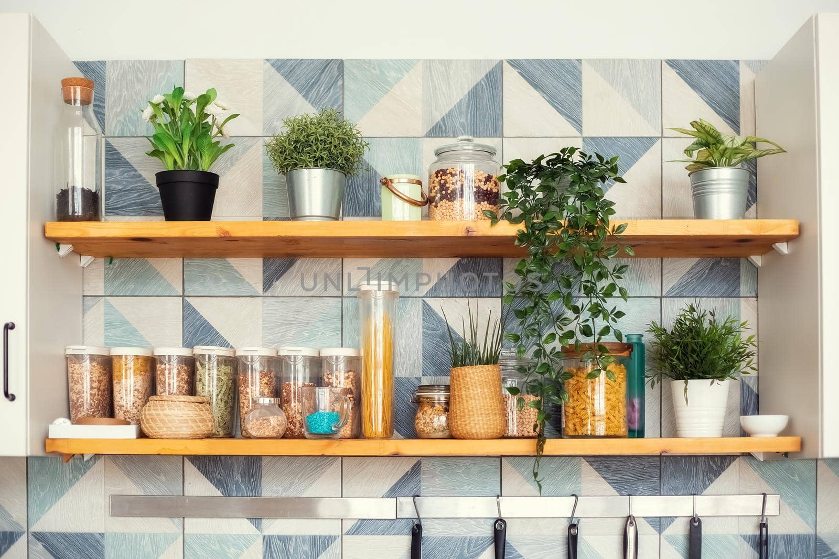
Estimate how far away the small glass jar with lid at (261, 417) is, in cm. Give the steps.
Edge pixels: (242, 420), (287, 420)
Physical size ≈ 8.8 cm
Apparent size = 287 - 242 = 45 px
Focal length ≈ 760 px
Distance from the camera = focal length × physical size / apparent size = 760 × 8.8 / 45 = 148.6 cm
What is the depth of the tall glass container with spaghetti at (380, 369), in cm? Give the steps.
Edge pixels: (378, 280), (378, 439)
Physical size ≈ 32.3 cm
Apparent size = 439 - 280 = 159 px
Distance from the camera = focal length × physical size / apparent size = 760 × 32.3 / 159 = 154.4 cm
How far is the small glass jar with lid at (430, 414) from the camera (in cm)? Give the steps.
Edge pixels: (432, 384), (432, 438)
Physical size ≈ 11.0 cm
Apparent size = 438 - 384 = 54 px
Distance from the camera = focal length × physical size / apparent size = 760 × 11.0 / 54 = 154.8 cm
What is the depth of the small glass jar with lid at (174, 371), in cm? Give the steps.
Edge pixels: (174, 347), (174, 395)
Physical size ≈ 10.0 cm
Apparent size = 395 - 347 = 48 px
Distance from the camera = focal length × physical size / apparent size = 760 × 10.0 / 48 = 158.3 cm
